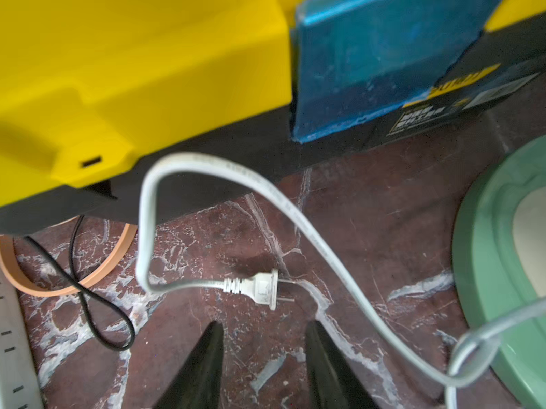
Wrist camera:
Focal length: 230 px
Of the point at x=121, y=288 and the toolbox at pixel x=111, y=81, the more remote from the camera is the point at x=121, y=288.
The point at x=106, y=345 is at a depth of 186 millimeters.
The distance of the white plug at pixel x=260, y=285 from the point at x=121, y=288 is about 127 millimeters.
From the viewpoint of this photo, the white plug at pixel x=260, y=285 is 174 millimeters away.
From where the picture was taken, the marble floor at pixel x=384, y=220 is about 198 millimeters away.
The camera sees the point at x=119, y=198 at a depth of 108 millimeters.
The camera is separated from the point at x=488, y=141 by 208 millimeters.
